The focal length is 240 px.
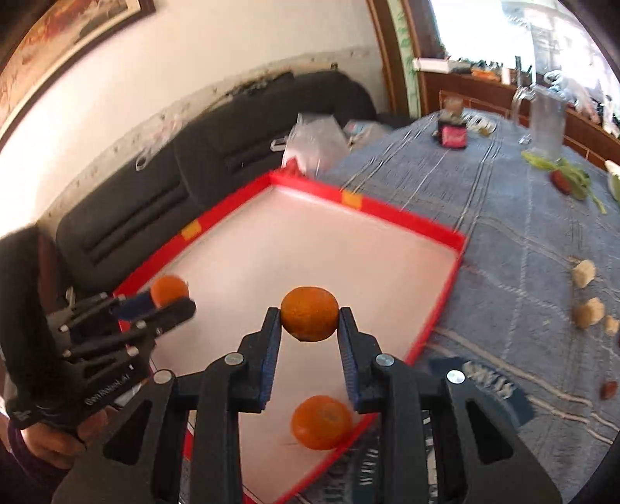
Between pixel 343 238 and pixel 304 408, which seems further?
pixel 343 238

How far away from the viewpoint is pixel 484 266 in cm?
17.4

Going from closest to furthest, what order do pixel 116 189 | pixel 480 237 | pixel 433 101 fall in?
1. pixel 480 237
2. pixel 116 189
3. pixel 433 101

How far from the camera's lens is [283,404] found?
139 millimetres

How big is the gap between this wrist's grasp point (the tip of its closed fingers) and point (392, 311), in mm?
77

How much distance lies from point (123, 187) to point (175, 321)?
0.99 meters

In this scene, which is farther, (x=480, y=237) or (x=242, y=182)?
(x=242, y=182)

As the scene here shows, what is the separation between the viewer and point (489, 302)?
15.1 cm

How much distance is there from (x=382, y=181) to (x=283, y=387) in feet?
0.89

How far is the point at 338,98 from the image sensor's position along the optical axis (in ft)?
3.32

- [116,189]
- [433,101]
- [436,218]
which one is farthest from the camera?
[433,101]

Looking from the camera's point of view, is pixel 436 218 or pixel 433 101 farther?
pixel 433 101

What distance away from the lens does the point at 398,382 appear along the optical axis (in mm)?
63

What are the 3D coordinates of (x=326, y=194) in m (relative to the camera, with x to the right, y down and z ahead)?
(0.022, -0.072, 0.268)

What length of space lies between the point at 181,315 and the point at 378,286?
0.16 m

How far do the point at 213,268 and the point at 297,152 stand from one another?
603 mm

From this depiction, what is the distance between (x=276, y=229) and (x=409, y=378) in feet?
0.73

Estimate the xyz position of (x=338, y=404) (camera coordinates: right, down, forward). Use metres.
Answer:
(0.018, 0.084, 0.116)

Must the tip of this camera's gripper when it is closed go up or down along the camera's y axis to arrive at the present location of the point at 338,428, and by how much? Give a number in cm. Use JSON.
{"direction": "down", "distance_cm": 5.5}

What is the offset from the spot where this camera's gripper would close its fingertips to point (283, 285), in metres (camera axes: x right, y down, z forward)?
(-0.022, -0.010, 0.080)

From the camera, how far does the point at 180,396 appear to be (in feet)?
0.20

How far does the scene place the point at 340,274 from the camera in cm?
20.6

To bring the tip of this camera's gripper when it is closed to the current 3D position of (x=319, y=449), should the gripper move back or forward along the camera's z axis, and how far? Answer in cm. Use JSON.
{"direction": "back", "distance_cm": 3.1}

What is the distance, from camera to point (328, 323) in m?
0.11

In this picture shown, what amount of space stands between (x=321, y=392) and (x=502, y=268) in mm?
190

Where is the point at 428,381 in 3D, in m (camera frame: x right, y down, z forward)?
(0.042, 0.043, 0.067)

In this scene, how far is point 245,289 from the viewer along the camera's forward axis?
214 millimetres
